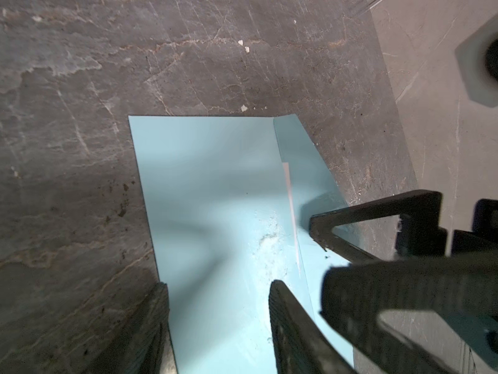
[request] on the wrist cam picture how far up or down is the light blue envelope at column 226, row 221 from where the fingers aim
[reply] Up 0.9 cm.
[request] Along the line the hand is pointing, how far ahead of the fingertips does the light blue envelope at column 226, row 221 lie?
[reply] About 4.0 cm.
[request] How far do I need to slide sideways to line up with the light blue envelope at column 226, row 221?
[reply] Right 0.6 cm.
